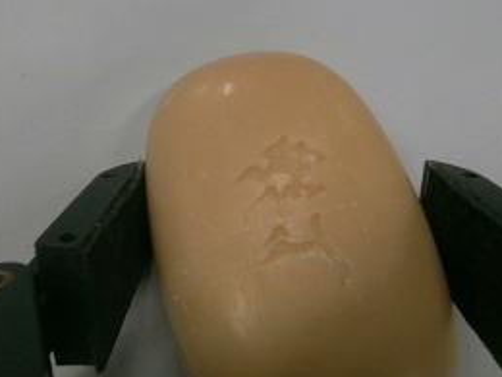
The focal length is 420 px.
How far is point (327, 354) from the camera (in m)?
0.067
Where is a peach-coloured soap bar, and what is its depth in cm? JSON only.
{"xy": [307, 300], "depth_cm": 6.9}
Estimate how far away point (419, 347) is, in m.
0.070
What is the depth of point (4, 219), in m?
0.108
